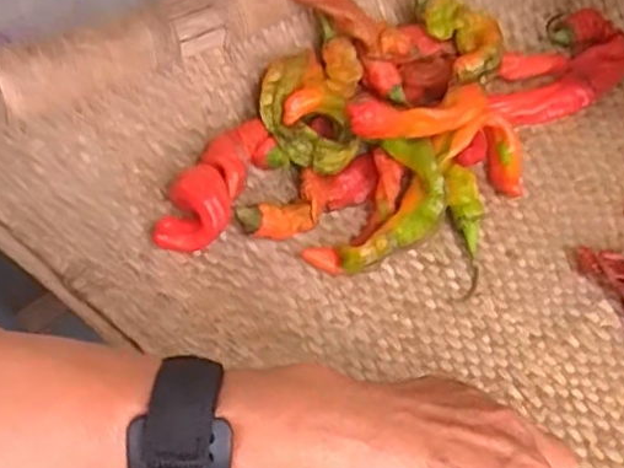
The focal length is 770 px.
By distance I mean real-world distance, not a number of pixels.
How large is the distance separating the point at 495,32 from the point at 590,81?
0.340 feet

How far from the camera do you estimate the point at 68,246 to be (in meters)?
0.408

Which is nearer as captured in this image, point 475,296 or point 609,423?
point 609,423

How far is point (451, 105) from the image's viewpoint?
1.578ft

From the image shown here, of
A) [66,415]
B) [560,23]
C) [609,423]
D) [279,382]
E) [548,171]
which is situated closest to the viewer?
[66,415]

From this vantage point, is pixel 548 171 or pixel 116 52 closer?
pixel 116 52

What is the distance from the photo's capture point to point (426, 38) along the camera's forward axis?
21.45 inches

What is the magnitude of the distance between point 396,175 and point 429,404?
0.708 ft

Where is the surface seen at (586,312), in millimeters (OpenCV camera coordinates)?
(161, 46, 456)

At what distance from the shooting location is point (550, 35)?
602mm

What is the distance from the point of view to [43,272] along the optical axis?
1.315 ft

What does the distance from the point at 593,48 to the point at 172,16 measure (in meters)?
0.331

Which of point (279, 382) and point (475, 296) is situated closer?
point (279, 382)

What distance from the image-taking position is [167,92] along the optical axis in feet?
1.540

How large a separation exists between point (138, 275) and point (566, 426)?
9.45 inches

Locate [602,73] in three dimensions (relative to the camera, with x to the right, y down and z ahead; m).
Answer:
(0.220, -0.122, 0.586)

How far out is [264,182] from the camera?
19.01 inches

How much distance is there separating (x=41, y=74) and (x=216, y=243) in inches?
5.39

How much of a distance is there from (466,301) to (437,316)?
22 mm

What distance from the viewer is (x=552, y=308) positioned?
456 mm

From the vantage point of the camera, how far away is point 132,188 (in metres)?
0.444

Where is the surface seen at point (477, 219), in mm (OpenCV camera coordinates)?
(102, -9, 478)

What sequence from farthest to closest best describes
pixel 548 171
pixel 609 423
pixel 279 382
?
pixel 548 171 → pixel 609 423 → pixel 279 382
